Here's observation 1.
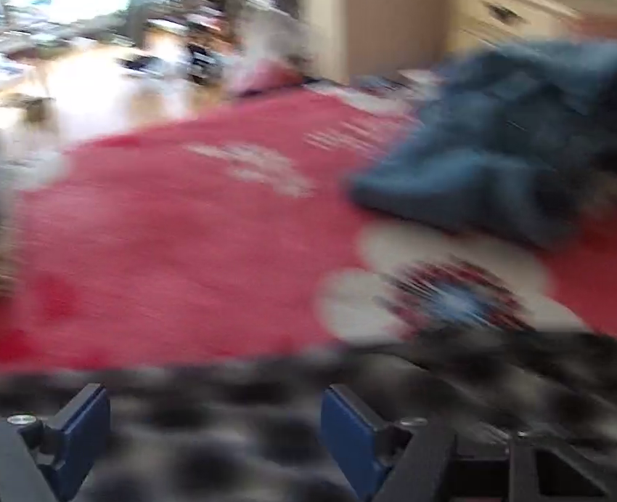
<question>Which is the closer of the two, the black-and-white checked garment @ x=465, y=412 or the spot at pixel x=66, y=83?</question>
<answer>the black-and-white checked garment @ x=465, y=412</answer>
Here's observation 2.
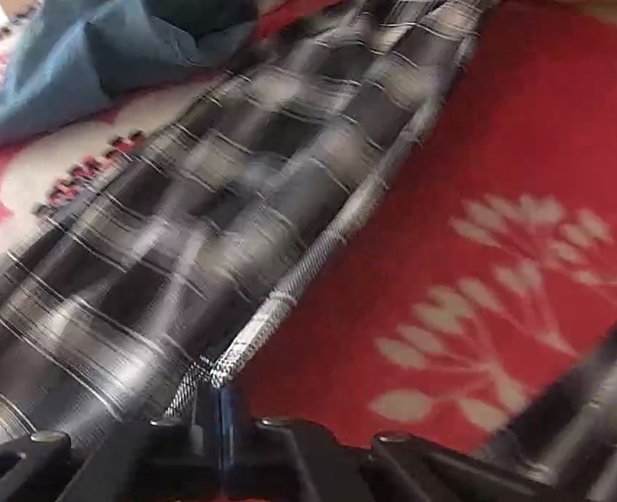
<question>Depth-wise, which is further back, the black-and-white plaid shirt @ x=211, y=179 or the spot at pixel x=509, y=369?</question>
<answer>the black-and-white plaid shirt @ x=211, y=179</answer>
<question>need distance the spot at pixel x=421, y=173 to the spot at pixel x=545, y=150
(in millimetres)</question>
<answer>73mm</answer>
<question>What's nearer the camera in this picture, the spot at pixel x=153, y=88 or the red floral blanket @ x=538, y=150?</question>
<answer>the red floral blanket @ x=538, y=150</answer>
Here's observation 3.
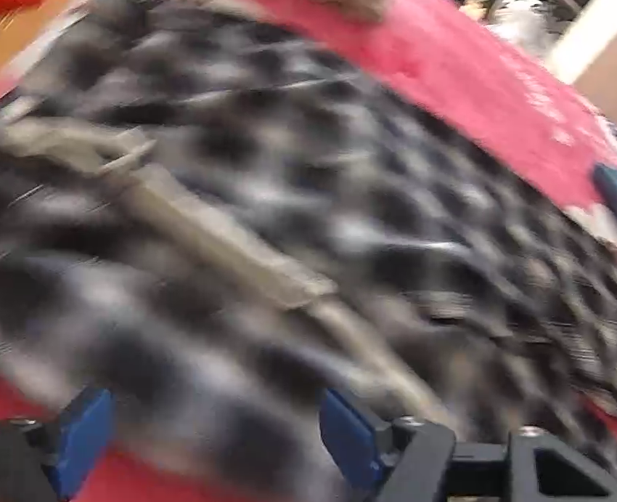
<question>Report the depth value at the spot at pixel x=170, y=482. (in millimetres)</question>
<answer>210mm</answer>
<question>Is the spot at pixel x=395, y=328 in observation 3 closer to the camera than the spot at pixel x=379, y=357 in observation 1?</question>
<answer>yes</answer>
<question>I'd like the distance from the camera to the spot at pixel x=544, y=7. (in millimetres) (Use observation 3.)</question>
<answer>1952mm</answer>
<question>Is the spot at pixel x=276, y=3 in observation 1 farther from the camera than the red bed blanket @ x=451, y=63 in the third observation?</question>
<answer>yes</answer>
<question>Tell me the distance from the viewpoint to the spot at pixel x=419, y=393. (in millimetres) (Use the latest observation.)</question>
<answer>295mm</answer>
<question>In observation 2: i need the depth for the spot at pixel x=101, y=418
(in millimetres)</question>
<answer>199mm</answer>
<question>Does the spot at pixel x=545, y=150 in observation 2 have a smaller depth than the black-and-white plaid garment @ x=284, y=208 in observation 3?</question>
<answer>yes</answer>
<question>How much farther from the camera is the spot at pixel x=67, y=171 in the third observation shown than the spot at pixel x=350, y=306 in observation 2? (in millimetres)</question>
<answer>37mm</answer>
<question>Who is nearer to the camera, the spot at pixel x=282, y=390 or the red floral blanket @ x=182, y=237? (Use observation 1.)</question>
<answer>the spot at pixel x=282, y=390</answer>
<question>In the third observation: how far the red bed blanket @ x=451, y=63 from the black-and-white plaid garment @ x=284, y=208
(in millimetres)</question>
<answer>426mm</answer>
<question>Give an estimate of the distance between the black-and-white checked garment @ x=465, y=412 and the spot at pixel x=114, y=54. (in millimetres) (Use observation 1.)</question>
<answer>2697mm</answer>
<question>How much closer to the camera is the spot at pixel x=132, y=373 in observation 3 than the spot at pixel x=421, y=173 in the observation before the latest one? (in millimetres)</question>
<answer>48mm</answer>
